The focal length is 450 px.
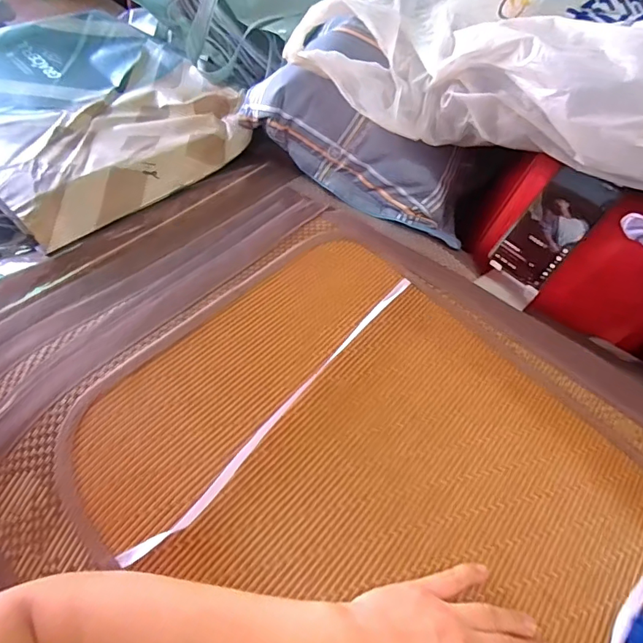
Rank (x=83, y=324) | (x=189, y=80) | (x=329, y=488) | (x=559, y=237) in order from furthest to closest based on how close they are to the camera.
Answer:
(x=189, y=80) > (x=559, y=237) > (x=83, y=324) > (x=329, y=488)

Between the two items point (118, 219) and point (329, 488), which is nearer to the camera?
point (329, 488)

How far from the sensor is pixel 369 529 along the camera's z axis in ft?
1.263

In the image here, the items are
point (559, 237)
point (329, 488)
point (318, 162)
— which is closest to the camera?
point (329, 488)

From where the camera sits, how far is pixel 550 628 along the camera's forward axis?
0.374 m

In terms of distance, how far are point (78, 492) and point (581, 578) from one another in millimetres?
406

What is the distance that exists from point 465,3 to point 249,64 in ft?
1.170

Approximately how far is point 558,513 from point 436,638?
17.0 cm

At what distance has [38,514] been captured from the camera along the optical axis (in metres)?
0.378

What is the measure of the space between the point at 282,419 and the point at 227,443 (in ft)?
0.170

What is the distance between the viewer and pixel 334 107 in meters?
0.596

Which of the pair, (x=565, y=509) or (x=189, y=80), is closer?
(x=565, y=509)

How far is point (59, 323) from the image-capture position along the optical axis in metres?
0.458

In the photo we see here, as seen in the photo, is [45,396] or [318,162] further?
[318,162]

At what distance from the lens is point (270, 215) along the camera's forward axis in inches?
23.35

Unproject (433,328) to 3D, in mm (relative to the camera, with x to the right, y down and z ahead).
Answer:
(120, 4, 498)

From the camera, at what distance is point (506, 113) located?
1.629 feet

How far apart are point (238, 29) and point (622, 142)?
64.1 cm

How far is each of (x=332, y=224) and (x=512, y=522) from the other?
14.48 inches

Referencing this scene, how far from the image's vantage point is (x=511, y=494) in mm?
420

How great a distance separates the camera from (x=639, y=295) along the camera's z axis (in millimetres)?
599

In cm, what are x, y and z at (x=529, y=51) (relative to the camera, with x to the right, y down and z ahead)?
(20.9, -27.3, 43.1)

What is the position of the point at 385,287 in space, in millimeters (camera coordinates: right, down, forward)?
(72, -42, 513)
